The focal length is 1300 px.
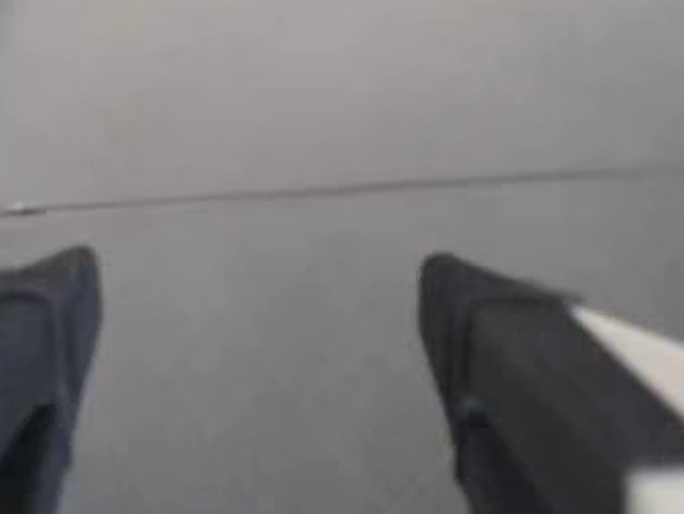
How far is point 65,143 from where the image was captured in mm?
775

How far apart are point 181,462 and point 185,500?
0.02 metres

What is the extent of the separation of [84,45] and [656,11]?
34.9 cm

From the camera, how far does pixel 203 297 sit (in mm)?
700

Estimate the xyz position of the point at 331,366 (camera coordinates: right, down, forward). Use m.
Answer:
(-0.005, 0.056, 0.656)

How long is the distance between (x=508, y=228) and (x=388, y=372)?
92mm

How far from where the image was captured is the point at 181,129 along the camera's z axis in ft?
2.42

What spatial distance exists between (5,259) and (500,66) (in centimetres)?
31.9

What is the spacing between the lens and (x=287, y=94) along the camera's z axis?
0.71 m

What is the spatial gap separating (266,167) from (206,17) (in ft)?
0.36

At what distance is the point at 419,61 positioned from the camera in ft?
2.23

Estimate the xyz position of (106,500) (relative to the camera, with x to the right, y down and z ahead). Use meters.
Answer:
(-0.127, 0.131, 0.689)

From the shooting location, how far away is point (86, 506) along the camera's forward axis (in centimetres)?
69.4

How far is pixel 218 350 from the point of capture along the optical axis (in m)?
0.69

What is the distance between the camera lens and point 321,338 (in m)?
0.66

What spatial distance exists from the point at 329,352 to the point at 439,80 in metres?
0.15

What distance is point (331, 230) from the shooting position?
678 millimetres

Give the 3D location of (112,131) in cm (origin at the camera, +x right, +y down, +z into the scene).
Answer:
(-13.6, -7.5, 76.1)
